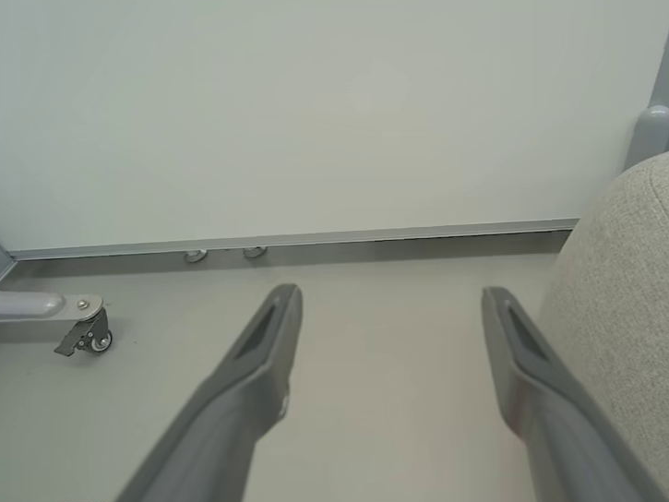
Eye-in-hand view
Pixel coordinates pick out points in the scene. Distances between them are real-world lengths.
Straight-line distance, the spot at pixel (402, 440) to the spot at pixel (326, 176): 13.4 inches.
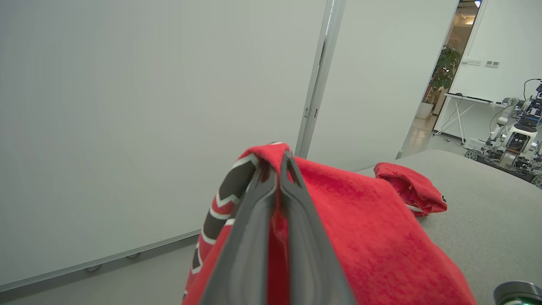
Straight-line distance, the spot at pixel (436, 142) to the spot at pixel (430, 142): 3.7 inches.
